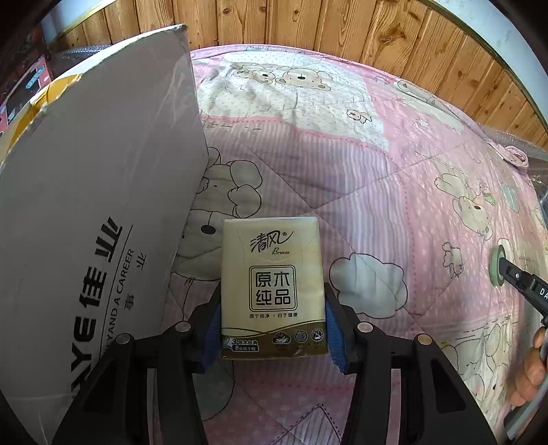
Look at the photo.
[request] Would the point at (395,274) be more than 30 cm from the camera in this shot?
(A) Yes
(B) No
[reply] (B) No
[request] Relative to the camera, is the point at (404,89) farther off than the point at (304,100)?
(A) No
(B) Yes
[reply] (B) Yes
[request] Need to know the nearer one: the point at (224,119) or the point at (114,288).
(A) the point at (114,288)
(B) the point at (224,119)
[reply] (A) the point at (114,288)
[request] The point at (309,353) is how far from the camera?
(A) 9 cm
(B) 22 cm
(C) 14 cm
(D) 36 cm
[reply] (A) 9 cm
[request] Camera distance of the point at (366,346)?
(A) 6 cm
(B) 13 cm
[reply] (A) 6 cm
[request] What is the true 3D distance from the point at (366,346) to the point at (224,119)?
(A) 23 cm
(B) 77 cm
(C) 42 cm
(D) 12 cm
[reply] (A) 23 cm
